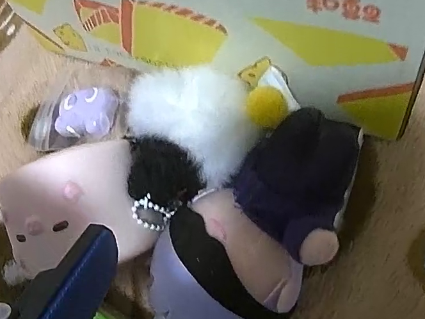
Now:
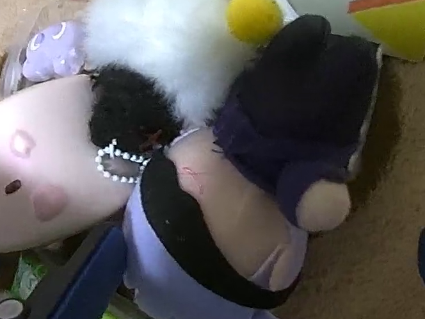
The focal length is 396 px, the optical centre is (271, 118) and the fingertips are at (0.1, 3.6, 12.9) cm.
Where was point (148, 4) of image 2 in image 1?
[184, 90]
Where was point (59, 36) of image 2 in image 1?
[92, 100]
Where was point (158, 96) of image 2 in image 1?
[189, 162]
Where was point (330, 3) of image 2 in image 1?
[324, 96]
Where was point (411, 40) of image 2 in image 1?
[385, 124]
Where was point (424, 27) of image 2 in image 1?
[396, 115]
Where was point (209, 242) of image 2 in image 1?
[232, 274]
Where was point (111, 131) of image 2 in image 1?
[148, 187]
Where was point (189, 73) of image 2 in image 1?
[214, 147]
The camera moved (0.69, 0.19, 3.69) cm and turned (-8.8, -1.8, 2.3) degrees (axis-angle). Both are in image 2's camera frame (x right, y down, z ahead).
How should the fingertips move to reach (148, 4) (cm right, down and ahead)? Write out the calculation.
Match in image 1: (184, 90)
Lens distortion: too large to triangulate
Estimated depth ≈ 11.0 cm
Right of the camera ≈ -3.7 cm
Down from the camera ≈ -3.4 cm
Offset = (right, down, depth) - fingertips = (-3.7, -3.4, 11.0) - (0.1, 3.6, 12.9) = (-3.8, -7.0, -1.9) cm
Between the fingers? no
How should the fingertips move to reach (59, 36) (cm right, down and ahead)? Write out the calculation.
Match in image 1: (92, 100)
Lens distortion: too large to triangulate
Estimated depth ≈ 16.9 cm
Right of the camera ≈ -10.3 cm
Down from the camera ≈ -3.9 cm
Offset = (right, down, depth) - fingertips = (-10.3, -3.9, 16.9) - (0.1, 3.6, 12.9) = (-10.4, -7.5, 4.0) cm
Between the fingers? no
